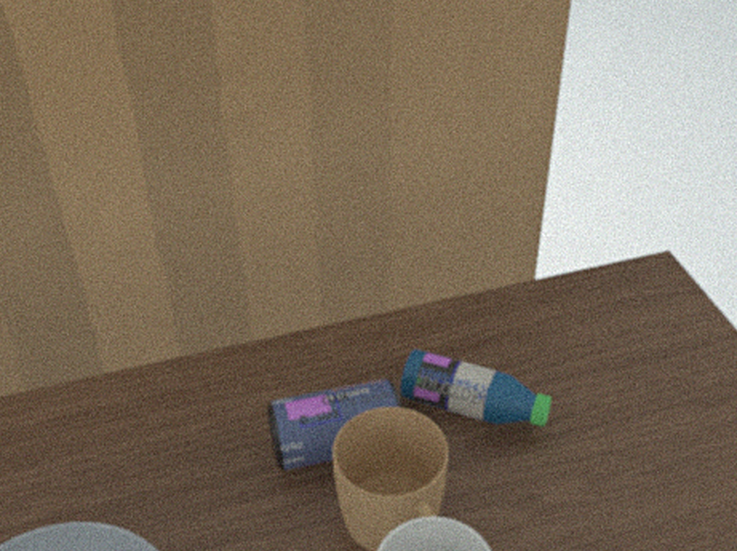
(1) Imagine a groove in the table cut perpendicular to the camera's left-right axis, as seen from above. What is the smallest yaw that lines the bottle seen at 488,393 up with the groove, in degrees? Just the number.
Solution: 67
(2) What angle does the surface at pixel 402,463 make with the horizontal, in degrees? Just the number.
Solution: 83
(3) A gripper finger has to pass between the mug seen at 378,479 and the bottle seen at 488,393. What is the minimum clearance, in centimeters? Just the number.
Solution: 8
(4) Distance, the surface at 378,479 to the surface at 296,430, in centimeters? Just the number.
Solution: 9
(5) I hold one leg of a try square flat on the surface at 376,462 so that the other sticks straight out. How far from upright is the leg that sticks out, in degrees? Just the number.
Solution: 83
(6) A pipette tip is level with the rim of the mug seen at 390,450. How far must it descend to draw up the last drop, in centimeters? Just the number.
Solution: 9
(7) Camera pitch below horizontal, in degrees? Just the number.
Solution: 41
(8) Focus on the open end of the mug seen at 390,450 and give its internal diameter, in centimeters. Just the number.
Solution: 10
